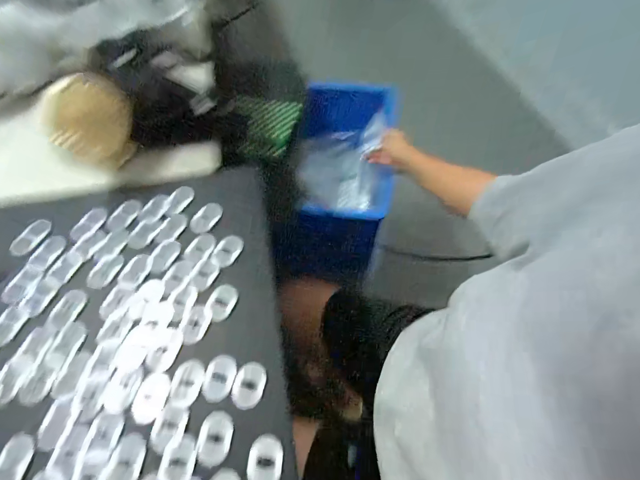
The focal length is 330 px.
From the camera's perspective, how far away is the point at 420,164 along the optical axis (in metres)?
0.562

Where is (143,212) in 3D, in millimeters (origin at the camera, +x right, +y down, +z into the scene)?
(-212, -33, 398)

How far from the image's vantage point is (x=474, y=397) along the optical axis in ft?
0.942

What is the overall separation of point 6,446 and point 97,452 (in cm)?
8.0

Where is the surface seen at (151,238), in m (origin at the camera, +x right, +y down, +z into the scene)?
(-0.196, -0.002, 0.385)

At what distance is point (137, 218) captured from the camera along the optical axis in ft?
1.294

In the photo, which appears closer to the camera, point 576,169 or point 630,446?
point 630,446

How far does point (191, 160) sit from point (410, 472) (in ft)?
1.445

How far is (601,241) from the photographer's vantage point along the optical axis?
0.259 metres

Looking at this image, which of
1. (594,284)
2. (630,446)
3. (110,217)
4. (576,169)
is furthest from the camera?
(110,217)

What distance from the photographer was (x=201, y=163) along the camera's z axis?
437 mm

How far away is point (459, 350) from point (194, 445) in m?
0.252

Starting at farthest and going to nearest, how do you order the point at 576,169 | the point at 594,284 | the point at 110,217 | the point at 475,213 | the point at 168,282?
1. the point at 475,213
2. the point at 110,217
3. the point at 168,282
4. the point at 576,169
5. the point at 594,284

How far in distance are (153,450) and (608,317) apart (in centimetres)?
37.5

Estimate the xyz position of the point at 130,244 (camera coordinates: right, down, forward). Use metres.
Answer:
(-0.218, 0.005, 0.379)

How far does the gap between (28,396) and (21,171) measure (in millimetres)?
374

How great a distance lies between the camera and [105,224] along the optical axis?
0.390 meters

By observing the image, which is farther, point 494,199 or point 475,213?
point 475,213

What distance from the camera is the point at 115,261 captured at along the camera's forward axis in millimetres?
370

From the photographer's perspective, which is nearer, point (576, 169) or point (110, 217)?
point (576, 169)

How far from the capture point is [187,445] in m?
0.282

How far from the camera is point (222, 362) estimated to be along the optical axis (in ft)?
1.030

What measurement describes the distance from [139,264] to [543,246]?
409 millimetres
